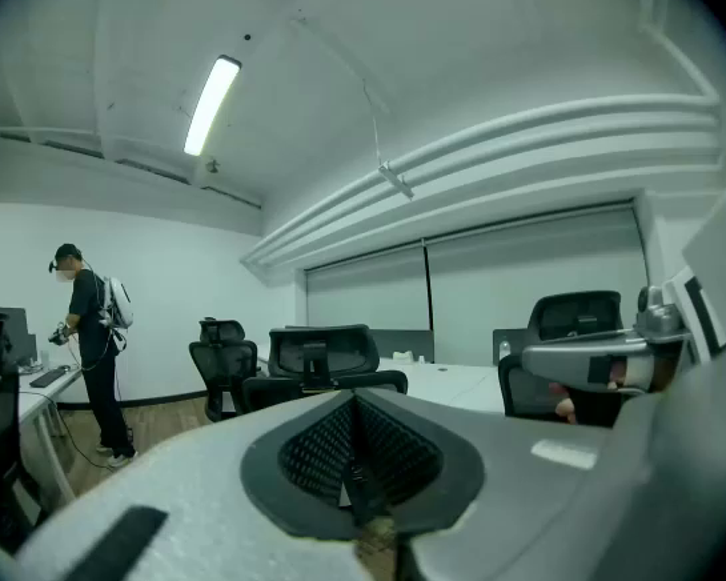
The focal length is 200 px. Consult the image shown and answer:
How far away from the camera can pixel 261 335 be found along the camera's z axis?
278.0 cm

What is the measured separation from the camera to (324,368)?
18.43 inches

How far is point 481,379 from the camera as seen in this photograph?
0.987 metres

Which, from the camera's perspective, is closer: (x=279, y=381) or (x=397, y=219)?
(x=279, y=381)

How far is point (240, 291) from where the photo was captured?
263.3cm

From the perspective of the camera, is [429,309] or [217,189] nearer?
[429,309]

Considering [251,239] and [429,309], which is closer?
[429,309]

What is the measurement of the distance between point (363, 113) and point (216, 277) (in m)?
2.734

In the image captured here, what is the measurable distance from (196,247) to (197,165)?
109.5 cm

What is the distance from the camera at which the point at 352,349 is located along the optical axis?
571 millimetres

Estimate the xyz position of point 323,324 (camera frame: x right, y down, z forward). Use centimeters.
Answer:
(-49.7, 42.7, 245.3)

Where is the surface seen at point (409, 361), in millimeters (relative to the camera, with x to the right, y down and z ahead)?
(344, 518, 1409)

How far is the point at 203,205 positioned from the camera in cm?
230.8

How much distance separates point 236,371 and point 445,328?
5.339 ft

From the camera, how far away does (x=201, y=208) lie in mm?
2294

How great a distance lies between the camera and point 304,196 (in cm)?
238.9

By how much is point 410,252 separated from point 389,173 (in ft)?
2.714

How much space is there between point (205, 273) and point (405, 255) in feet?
8.383

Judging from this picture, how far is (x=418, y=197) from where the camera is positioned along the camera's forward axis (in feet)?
4.712

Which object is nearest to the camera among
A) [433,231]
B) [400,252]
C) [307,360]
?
[307,360]

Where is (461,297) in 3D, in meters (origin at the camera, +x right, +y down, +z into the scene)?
(0.786, 0.056, 1.533)

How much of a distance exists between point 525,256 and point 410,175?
3.265ft

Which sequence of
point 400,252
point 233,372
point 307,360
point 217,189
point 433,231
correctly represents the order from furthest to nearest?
point 217,189 → point 400,252 → point 433,231 → point 233,372 → point 307,360
